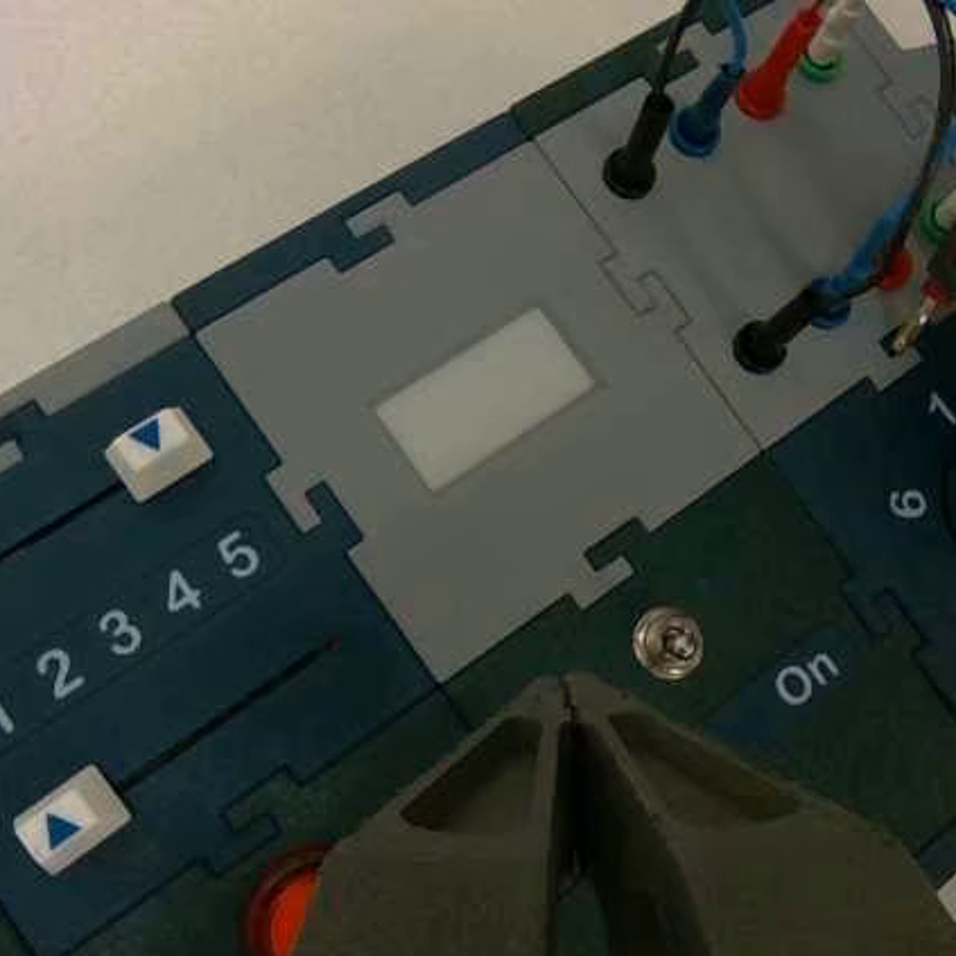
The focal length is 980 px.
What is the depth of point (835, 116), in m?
0.27
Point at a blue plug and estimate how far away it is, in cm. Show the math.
Position in the image: (699, 123)
Endpoints: (687, 155), (719, 68)
Size in the image = √((719 - 687)² + (155 - 68)²) = 93 px
Real size ≈ 2.4 cm
Distance = focal length × real size / size in the image = 980 × 2.4 / 93 = 25.3 cm
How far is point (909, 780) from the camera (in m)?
0.23
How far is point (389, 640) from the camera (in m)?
0.22
